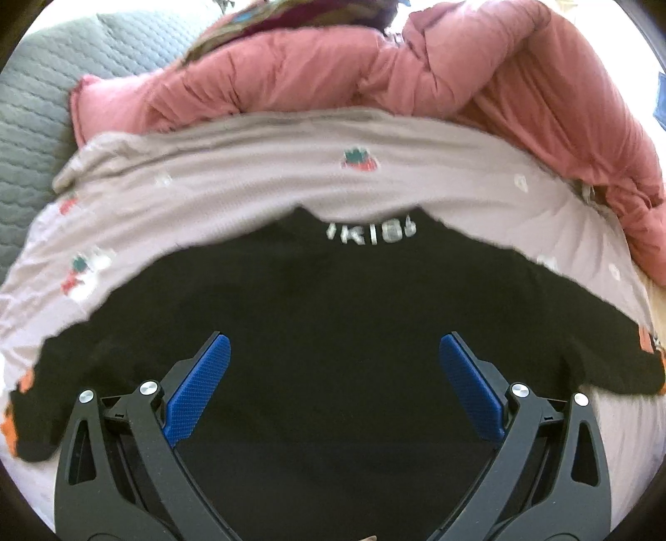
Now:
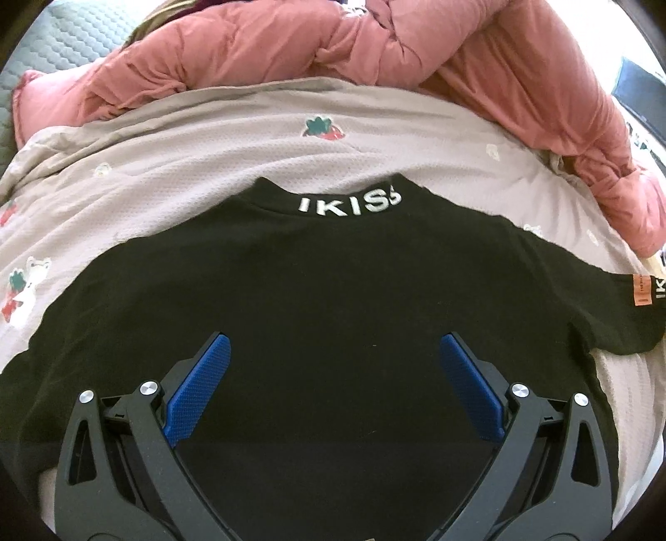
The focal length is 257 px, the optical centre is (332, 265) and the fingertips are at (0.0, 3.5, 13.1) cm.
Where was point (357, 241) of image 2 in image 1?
[370, 266]
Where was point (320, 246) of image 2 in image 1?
[339, 266]
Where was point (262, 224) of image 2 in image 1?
[295, 245]
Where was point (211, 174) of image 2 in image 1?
[259, 196]
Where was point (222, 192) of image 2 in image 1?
[267, 215]
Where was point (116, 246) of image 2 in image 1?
[177, 250]
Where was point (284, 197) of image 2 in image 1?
[315, 223]
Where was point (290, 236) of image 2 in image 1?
[316, 256]
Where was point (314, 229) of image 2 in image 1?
[336, 252]
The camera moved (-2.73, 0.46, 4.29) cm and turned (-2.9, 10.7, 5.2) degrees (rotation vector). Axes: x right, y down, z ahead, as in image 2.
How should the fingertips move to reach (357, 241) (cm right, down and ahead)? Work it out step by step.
Match in image 1: (370, 266)
Lens distortion: small
With the camera's turn undone = (370, 266) rotated by (2.9, -10.7, -5.2) degrees = (321, 252)
Shift in x = 321 - 357 = -36 px
Pixels from centre = 321 - 332 = -11 px
Depth = (focal length * move right - pixels from centre * move ahead) / shift = (257 * (-2.73) - (-11) * 4.29) / (-36) = (-701.61 - (-47.19)) / (-36) = -654.42 / (-36) = 18.2 cm
Right of the camera = (x - centre x) * depth / focal length = (357 - 332) * 18.2 / 257 = 1.8 cm
Down from the camera = (y - centre y) * depth / focal length = (241 - 265) * 18.2 / 257 = -1.7 cm
Offset = (right, down, depth) - fingertips = (1.8, -1.7, 18.2) - (0.0, 3.5, 13.1) = (1.8, -5.2, 5.1) cm
Between the fingers? no
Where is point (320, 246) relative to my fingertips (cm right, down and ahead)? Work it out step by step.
Match in image 1: (339, 266)
Lens distortion: small
With the camera's turn undone = (339, 266) rotated by (2.9, -10.7, -5.2) degrees = (290, 254)
Shift in x = 290 - 320 = -30 px
Pixels from centre = 290 - 332 = -42 px
Depth = (focal length * move right - pixels from centre * move ahead) / shift = (257 * (-2.73) - (-42) * 4.29) / (-30) = (-701.61 - (-180.18)) / (-30) = -521.43 / (-30) = 17.4 cm
Right of the camera = (x - centre x) * depth / focal length = (320 - 332) * 17.4 / 257 = -0.8 cm
Down from the camera = (y - centre y) * depth / focal length = (246 - 265) * 17.4 / 257 = -1.3 cm
Offset = (right, down, depth) - fingertips = (-0.8, -1.3, 17.4) - (0.0, 3.5, 13.1) = (-0.8, -4.8, 4.3) cm
Between the fingers? no
